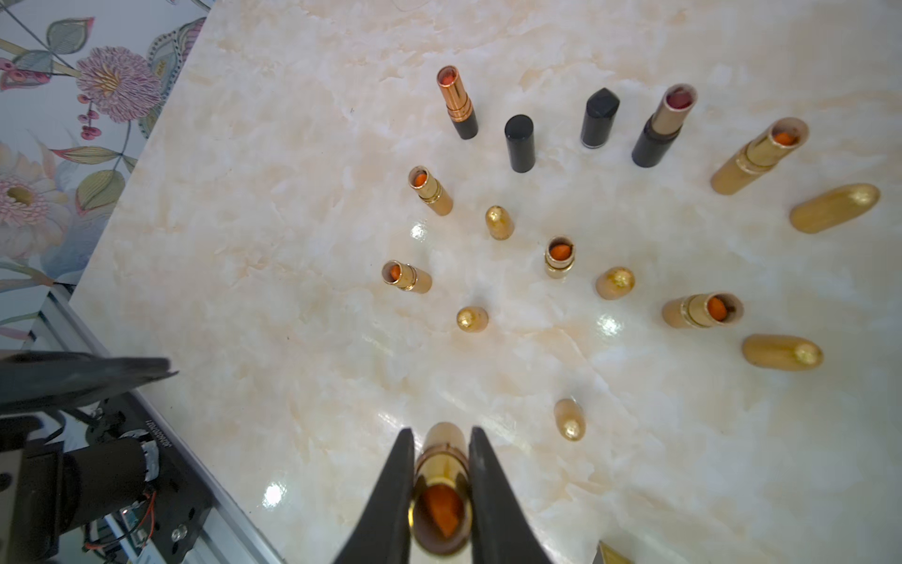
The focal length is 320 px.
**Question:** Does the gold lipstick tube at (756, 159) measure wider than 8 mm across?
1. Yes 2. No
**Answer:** 1.

